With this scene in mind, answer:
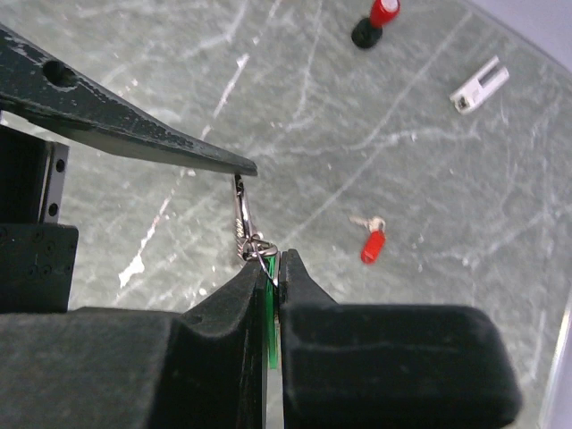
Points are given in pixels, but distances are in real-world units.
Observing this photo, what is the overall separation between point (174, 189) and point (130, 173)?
5.3 centimetres

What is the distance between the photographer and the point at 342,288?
45.2 centimetres

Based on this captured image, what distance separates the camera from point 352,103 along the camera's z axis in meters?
0.490

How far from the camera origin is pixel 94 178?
396 mm

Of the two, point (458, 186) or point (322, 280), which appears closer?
point (322, 280)

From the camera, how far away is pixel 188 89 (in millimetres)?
436

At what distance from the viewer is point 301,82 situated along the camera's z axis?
0.475m

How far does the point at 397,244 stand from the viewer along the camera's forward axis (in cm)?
47.9

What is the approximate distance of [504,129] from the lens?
0.552m

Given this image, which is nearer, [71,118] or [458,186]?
[71,118]

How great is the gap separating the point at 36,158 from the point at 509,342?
23.33 inches

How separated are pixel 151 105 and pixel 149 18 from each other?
0.115m

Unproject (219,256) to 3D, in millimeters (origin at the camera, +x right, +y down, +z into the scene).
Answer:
(-87, 54, 419)

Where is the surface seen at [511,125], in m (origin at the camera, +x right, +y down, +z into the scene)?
(0.350, -0.138, 0.556)

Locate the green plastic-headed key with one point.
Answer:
(271,344)

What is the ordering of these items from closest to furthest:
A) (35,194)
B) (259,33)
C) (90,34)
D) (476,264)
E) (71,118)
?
(71,118), (35,194), (90,34), (259,33), (476,264)

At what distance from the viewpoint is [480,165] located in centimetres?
53.1

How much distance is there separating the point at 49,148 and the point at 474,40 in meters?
0.621
